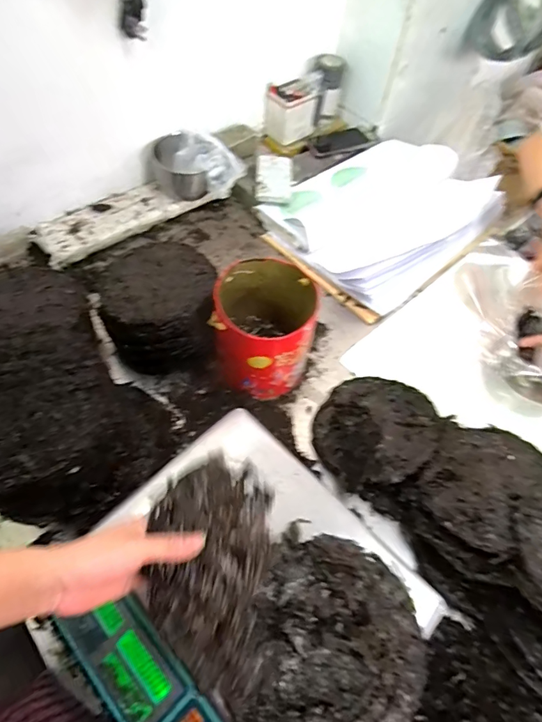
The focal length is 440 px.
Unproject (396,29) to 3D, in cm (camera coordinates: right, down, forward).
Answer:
(29.0, -76.6, 100.9)

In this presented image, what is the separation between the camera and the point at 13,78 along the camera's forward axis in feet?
2.275

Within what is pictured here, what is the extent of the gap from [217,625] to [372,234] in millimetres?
885

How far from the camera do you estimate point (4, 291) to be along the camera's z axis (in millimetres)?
707

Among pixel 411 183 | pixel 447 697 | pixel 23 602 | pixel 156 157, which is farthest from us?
pixel 411 183

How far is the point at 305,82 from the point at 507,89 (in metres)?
1.442

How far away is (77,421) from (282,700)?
345mm

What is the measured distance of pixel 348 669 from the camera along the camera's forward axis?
401 mm

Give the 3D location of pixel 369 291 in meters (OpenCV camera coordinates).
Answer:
(0.199, -0.141, 0.880)

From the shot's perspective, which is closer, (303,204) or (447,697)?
(447,697)

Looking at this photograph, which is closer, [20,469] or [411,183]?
[20,469]

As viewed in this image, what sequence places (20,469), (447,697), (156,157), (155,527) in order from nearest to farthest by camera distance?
(155,527)
(20,469)
(447,697)
(156,157)

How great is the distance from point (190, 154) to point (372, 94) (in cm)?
51.3

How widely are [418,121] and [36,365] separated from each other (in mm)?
1312

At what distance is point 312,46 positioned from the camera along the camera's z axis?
112.3 centimetres

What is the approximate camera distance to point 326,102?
1160 millimetres

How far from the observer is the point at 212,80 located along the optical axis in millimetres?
1074

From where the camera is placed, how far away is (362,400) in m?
0.755

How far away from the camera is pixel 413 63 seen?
1119mm

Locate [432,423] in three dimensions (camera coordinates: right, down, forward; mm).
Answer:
(256, 99, 692)

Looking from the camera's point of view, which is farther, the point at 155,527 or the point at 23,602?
the point at 155,527

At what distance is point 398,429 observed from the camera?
70.1 cm

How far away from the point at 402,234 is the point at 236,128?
47.7 cm
